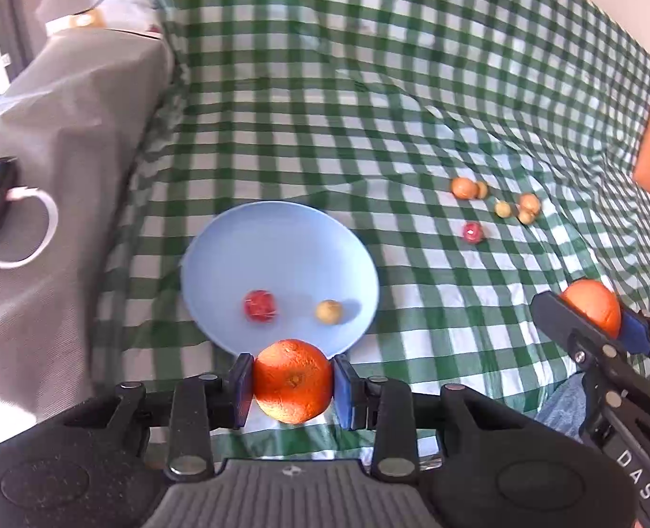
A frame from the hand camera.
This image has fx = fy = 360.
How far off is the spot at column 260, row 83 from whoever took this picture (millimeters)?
565 millimeters, roughly.

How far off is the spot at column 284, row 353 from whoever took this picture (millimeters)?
131 millimeters, roughly.

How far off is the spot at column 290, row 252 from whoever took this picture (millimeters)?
389 millimeters, roughly.

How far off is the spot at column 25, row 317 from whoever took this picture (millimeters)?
169 millimeters, roughly.

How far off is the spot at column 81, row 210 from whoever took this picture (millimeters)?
246 millimeters, roughly.

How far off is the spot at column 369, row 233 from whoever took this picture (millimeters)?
441 millimeters, roughly.

